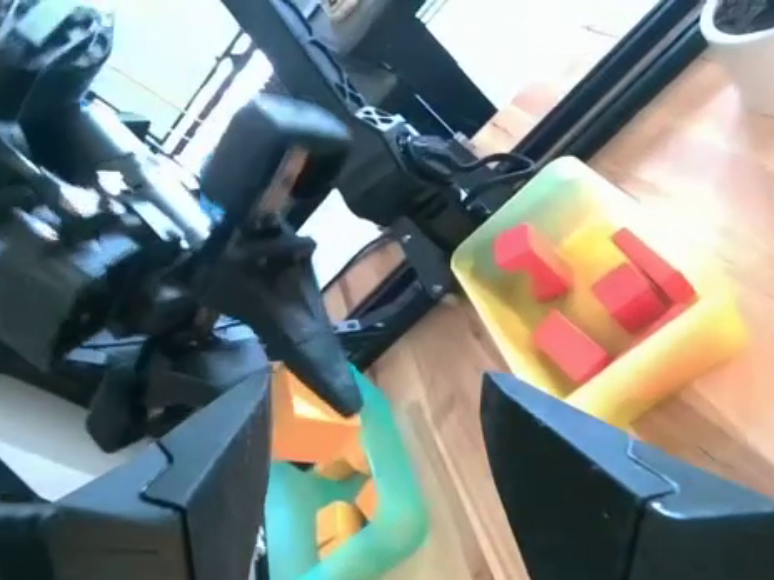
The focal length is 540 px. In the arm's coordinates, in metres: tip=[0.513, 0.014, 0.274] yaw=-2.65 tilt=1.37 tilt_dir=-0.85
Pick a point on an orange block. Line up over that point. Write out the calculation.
Orange block: pixel (314, 432)
Where the gripper would land: below the image
Offset right in the image ≈ -0.082 m
Offset up in the image ≈ 0.064 m
Image right, in the arm's axes = (cos(yaw), sin(yaw)) = (cos(-2.65), sin(-2.65)) = (-0.882, -0.472)
Image up, in the arm's axes = (-sin(yaw), cos(yaw)) = (0.472, -0.882)
Move = offset right · image right + offset up · image up = -0.082 · (-0.882, -0.472) + 0.064 · (0.472, -0.882) = (0.103, -0.018) m
Goal = tip + move = (0.513, 0.014) + (0.103, -0.018) = (0.616, -0.004) m
Length of the move = √(0.103² + (-0.018)²) = 0.105 m
Lined up before moving (within 0.02 m)? 0.105 ≥ 0.02, so no
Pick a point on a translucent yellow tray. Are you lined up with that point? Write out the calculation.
Translucent yellow tray: pixel (571, 202)
Where the gripper would land: below the image
Offset right in the image ≈ 0.030 m
Offset up in the image ≈ 0.320 m
Image right, in the arm's axes = (cos(yaw), sin(yaw)) = (cos(-2.65), sin(-2.65)) = (-0.882, -0.472)
Image up, in the arm's axes = (-sin(yaw), cos(yaw)) = (0.472, -0.882)
Move = offset right · image right + offset up · image up = 0.030 · (-0.882, -0.472) + 0.320 · (0.472, -0.882) = (0.125, -0.296) m
Goal = tip + move = (0.513, 0.014) + (0.125, -0.296) = (0.638, -0.282) m
Length of the move = √(0.125² + (-0.296)²) = 0.321 m
Lined up (within 0.02 m)? 0.321 ≥ 0.02, so no
